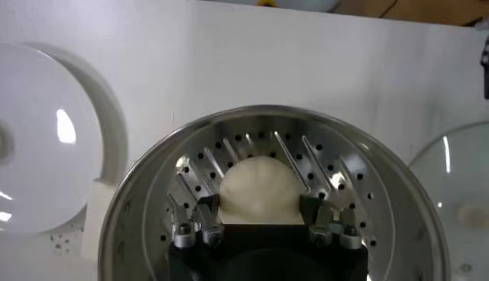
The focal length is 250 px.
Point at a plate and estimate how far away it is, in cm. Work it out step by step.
Pixel: (51, 146)
Edges: (51, 58), (51, 227)
Size in pixels = 227 − 58 = 169 px
True size ≈ 29.1 cm
Distance = focal length × true size / size in pixels = 250 × 29.1 / 169 = 43.0 cm
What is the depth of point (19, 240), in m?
0.467
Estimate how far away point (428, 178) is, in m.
0.408
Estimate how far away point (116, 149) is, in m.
0.431
